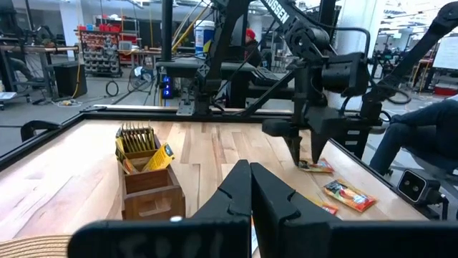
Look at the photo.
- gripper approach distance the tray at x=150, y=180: 22.9 cm.
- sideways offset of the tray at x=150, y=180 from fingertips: 14.2 cm to the left.
